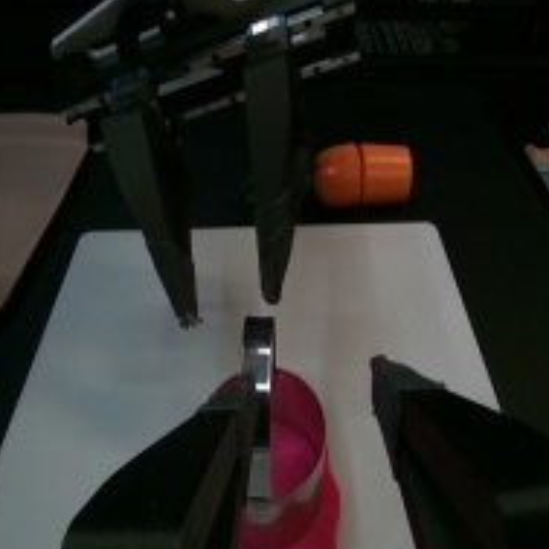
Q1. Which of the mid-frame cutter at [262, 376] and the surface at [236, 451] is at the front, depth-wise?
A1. The surface at [236, 451].

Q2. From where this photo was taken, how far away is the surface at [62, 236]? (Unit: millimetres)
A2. 355 millimetres.

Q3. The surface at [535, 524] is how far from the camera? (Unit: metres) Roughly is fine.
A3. 0.07 metres.

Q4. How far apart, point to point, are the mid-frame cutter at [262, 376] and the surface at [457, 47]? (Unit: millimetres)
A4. 519 millimetres.

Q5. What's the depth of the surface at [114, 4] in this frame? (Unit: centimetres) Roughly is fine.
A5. 20 centimetres.

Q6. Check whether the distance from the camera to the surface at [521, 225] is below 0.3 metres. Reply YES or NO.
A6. NO.

